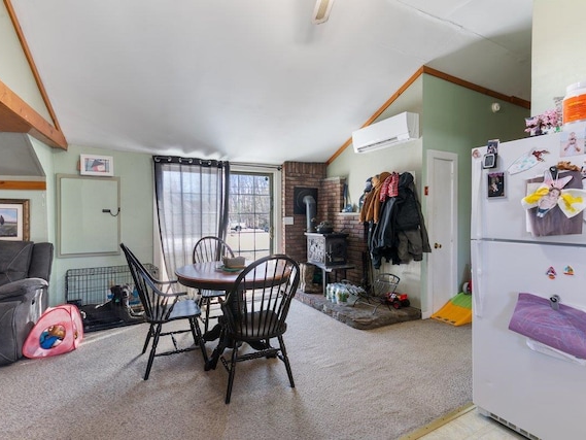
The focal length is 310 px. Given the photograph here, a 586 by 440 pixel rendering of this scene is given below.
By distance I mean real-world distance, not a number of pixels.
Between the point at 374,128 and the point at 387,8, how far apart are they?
55.0 inches

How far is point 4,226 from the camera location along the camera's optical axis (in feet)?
10.8

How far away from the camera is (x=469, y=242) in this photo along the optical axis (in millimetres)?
4086

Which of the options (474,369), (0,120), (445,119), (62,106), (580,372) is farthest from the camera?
(445,119)

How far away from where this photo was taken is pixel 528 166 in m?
1.66

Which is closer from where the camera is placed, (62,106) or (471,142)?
(62,106)

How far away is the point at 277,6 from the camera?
2.47 meters

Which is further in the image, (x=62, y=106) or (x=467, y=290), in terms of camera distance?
(x=467, y=290)

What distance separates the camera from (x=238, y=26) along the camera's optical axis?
2565 mm

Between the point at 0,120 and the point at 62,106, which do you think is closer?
the point at 0,120

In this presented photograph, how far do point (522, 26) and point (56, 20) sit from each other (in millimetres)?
3965

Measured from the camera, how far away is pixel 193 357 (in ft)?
8.69

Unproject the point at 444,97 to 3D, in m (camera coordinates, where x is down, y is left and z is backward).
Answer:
(-1.45, -1.79, -3.69)

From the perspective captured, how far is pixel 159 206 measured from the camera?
161 inches

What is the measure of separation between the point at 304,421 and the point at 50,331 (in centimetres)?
239

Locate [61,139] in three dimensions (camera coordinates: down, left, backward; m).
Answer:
(-0.92, 2.65, -3.41)

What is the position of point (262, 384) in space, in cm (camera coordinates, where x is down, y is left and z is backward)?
(120, 23, -223)

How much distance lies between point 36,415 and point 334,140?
4.25m

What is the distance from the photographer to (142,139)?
377cm

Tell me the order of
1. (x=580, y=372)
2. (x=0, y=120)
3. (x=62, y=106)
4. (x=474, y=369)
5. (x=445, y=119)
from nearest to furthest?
(x=580, y=372), (x=474, y=369), (x=0, y=120), (x=62, y=106), (x=445, y=119)

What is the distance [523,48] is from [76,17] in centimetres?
415

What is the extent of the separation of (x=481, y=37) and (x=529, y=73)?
1158mm

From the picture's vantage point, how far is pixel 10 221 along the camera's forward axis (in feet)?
10.9
